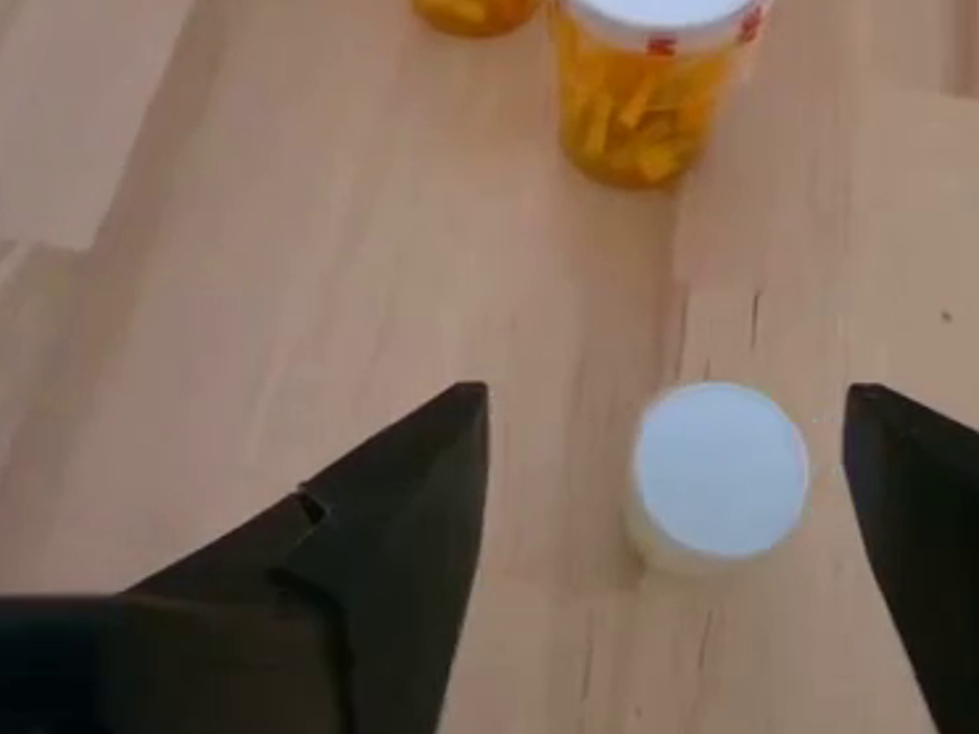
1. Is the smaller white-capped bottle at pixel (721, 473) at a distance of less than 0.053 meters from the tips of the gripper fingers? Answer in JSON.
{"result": true}
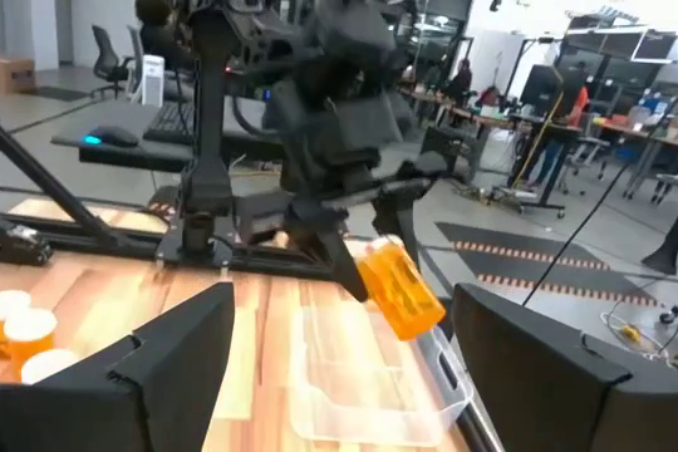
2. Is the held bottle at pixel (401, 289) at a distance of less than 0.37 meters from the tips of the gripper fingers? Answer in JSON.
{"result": true}
